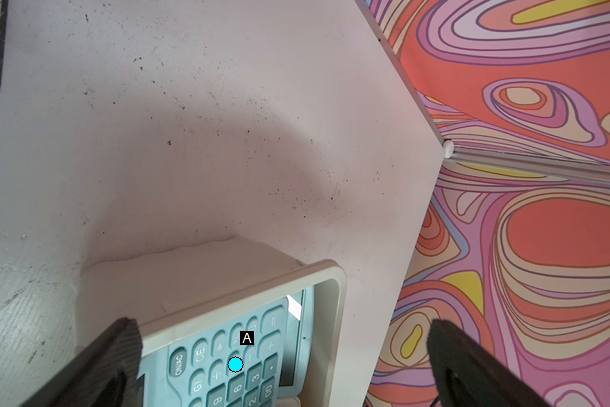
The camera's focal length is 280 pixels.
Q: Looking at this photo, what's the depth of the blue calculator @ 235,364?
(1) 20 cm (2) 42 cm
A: 1
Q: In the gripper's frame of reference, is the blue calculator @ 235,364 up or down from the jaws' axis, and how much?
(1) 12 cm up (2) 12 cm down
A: 2
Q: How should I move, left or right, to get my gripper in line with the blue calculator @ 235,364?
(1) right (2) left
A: 2
